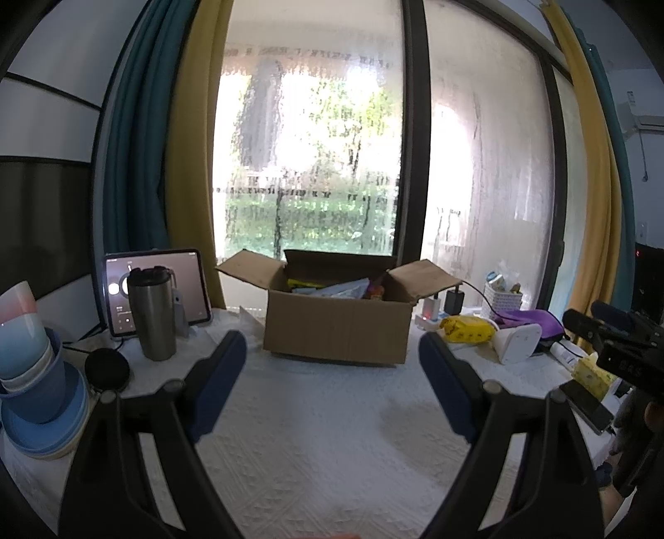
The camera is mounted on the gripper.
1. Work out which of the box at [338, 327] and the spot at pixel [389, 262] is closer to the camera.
The box at [338, 327].
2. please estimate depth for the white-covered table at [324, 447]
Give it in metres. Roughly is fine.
About 0.26 m.
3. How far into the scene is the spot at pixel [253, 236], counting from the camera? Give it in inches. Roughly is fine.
About 28 in.
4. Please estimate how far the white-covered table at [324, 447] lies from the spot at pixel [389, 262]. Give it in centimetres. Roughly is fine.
About 44 cm.
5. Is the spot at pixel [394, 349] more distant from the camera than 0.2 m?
Yes.
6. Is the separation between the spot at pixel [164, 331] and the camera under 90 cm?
Yes.
